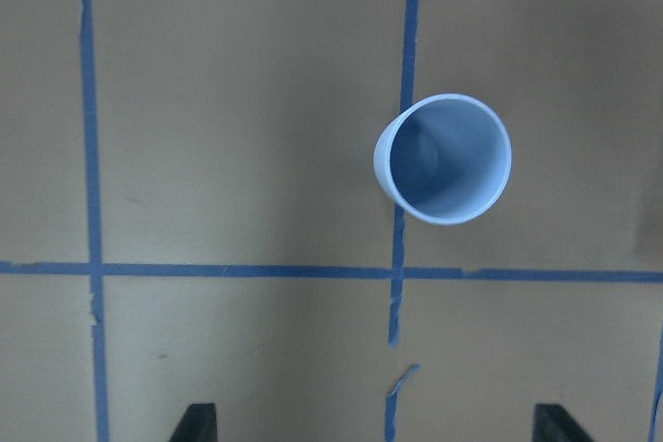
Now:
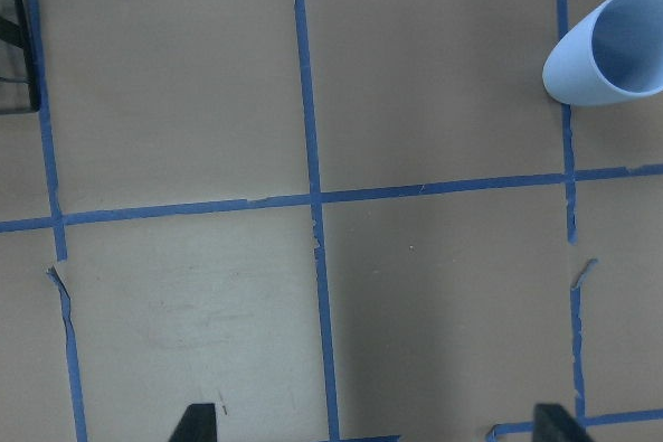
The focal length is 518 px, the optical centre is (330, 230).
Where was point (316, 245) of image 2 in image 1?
[93, 322]
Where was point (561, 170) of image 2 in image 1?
[388, 265]
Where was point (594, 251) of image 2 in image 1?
[415, 356]
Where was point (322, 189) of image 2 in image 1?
[104, 259]
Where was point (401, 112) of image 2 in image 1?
[207, 179]
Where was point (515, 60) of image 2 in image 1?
[348, 134]
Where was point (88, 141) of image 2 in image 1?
out of view
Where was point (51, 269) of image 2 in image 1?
out of view
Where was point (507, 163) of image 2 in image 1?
[326, 251]
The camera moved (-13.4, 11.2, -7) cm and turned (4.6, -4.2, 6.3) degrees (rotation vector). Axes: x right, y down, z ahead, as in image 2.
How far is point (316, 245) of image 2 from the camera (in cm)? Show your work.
Same point in image 1: (93, 322)
Lens distortion: small
Corrected for the turn = (93, 322) rotated by (-4.6, 4.2, -6.3) degrees = (147, 385)
Parallax in x = 147 - 316 = -169 px
Pixels from centre = 147 - 330 = -183 px
Depth = (focal length * move right - pixels from centre * move ahead) / parallax = (518 * (-13.4) - (-183) * (-7)) / (-169) = (-6941.2 - 1281) / (-169) = -8222.2 / (-169) = 48.7 cm
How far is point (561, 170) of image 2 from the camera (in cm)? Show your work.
Same point in image 1: (388, 265)
Lens distortion: small
Corrected for the turn = (388, 265) rotated by (-4.6, 4.2, -6.3) degrees = (433, 299)
Parallax in y = 299 - 170 = 129 px
Pixels from centre = 299 - 230 = 69 px
Depth = (focal length * move down - pixels from centre * move ahead) / parallax = (518 * 11.2 - 69 * (-7)) / 129 = (5801.6 - (-483)) / 129 = 6284.6 / 129 = 48.7 cm
